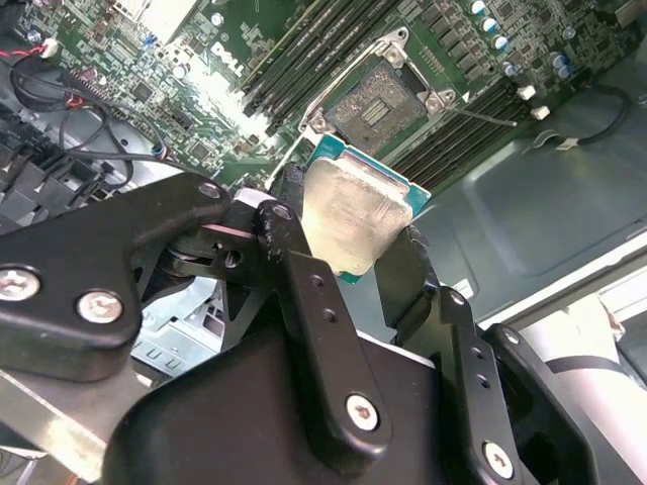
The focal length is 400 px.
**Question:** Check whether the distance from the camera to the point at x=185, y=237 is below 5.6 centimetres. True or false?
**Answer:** false

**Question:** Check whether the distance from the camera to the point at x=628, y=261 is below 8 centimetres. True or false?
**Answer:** false

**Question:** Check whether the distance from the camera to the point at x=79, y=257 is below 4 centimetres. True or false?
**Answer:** false

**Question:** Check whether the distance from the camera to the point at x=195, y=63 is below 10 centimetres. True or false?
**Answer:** false

